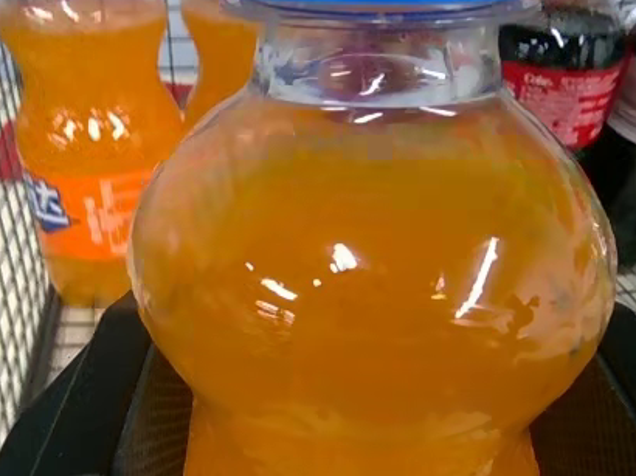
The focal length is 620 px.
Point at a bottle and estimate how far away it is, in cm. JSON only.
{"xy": [371, 258], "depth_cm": 6.1}
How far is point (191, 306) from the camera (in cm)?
6.5
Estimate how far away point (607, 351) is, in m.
0.071
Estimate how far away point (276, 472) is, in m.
0.073
